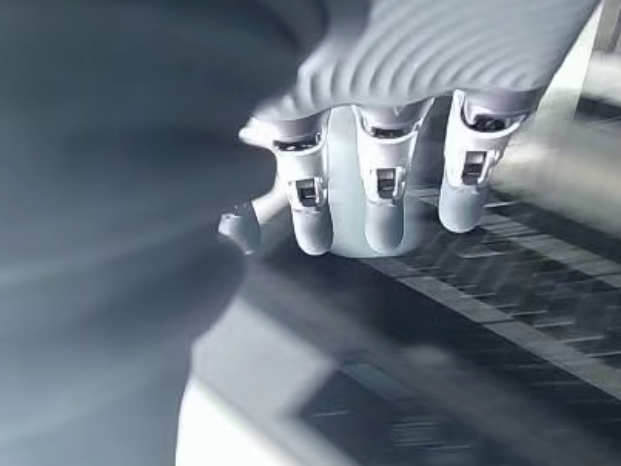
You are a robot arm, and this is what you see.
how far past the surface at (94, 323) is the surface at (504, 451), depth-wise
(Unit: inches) 8.8 inches
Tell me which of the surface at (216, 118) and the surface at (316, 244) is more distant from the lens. the surface at (316, 244)
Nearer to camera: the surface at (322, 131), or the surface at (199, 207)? the surface at (199, 207)
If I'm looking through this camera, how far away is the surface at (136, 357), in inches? 2.7 inches
